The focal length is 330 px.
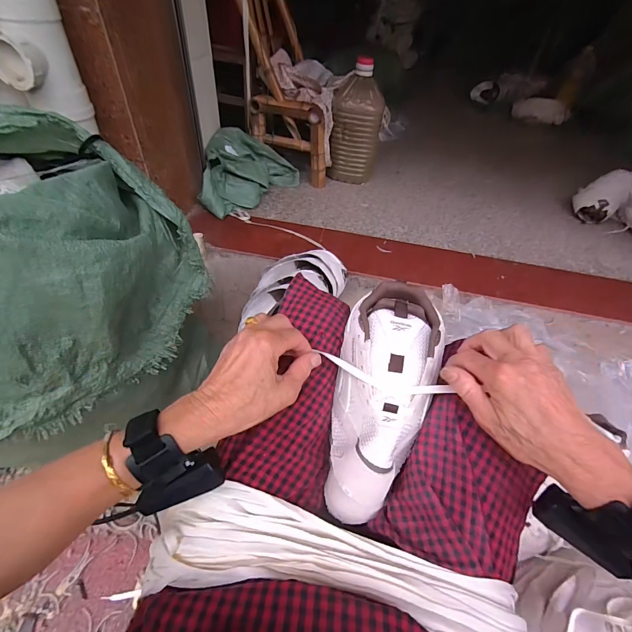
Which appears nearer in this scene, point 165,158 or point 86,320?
point 86,320

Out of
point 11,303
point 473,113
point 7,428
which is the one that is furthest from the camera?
point 473,113

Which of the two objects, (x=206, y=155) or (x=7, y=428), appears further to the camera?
(x=206, y=155)

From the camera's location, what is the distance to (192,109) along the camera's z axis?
1006 millimetres

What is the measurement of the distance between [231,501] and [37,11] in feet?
3.06

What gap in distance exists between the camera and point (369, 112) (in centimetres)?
121.5

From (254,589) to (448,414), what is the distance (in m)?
0.24

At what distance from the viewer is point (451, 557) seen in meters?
0.30

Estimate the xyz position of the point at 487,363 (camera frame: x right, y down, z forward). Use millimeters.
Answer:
(159, 44, 308)

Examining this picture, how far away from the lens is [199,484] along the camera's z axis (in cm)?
29.6

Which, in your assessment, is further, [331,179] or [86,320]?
[331,179]

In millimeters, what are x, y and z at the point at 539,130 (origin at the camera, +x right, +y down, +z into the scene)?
(1334, -1107, 1980)

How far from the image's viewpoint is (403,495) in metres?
0.35

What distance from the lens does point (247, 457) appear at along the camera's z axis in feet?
1.14

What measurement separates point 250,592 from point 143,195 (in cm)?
58.1

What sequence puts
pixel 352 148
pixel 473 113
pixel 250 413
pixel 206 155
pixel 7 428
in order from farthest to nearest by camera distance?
pixel 473 113 > pixel 352 148 > pixel 206 155 > pixel 7 428 > pixel 250 413

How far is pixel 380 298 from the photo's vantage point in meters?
0.42

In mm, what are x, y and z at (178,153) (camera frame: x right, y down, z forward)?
(-428, -506, 1036)

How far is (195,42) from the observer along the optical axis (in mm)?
1037

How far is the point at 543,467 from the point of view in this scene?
272 millimetres

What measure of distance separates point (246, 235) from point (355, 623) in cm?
104.2

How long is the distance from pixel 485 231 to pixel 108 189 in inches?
46.43

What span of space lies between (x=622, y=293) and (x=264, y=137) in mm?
1318
